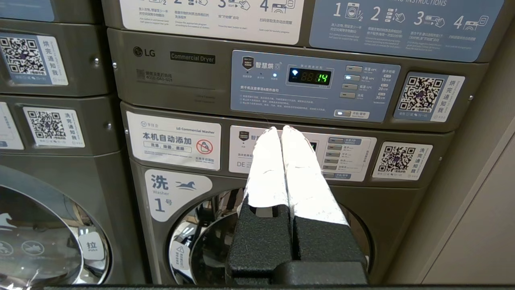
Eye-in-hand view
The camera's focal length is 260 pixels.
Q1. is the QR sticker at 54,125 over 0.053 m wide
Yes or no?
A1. Yes

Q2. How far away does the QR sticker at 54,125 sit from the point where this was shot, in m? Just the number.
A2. 0.518

